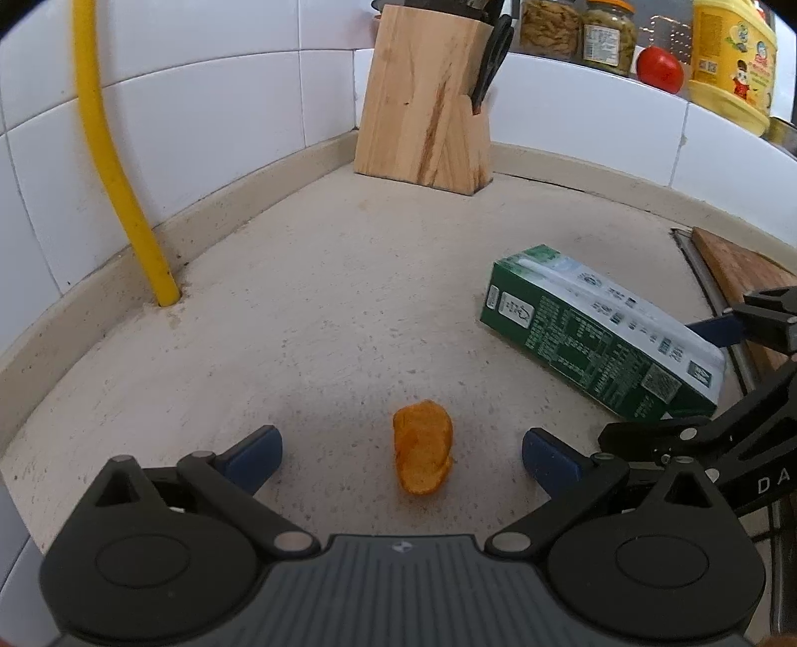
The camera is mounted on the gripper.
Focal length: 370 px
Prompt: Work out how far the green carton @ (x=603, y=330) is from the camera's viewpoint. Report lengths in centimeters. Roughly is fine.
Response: 15

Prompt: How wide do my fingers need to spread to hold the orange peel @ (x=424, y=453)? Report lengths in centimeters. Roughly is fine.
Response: 2

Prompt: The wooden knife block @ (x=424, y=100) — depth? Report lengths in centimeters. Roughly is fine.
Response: 32

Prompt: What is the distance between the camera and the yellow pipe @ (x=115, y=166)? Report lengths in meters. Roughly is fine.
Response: 0.17

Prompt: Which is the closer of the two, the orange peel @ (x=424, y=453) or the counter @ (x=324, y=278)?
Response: orange peel

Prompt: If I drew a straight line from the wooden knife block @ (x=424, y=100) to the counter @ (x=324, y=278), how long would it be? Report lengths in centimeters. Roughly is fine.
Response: 23

